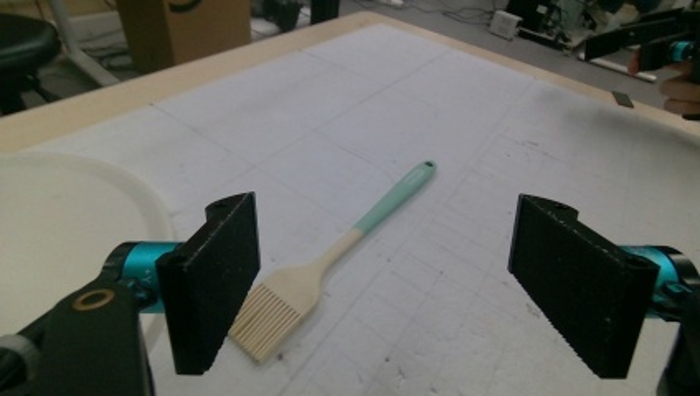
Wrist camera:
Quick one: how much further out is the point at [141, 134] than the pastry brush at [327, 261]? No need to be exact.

Approximately 7 cm.

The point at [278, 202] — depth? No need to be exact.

25 cm or so.

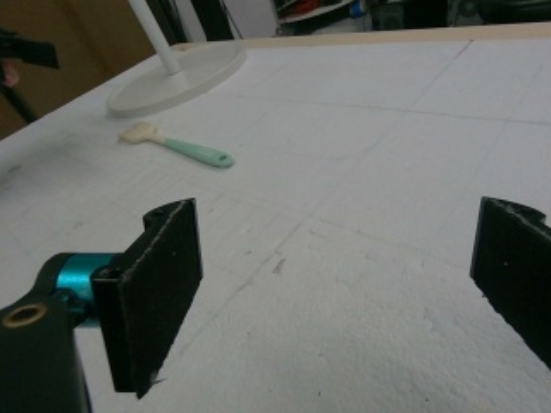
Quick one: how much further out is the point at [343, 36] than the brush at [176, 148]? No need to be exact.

Approximately 10 cm.

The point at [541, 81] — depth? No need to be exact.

25 cm or so.

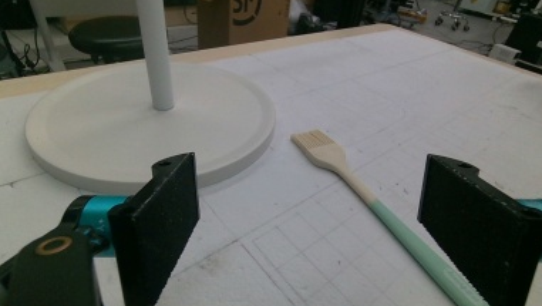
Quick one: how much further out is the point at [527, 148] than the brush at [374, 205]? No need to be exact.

Approximately 10 cm.

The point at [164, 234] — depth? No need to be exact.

8 cm or so.

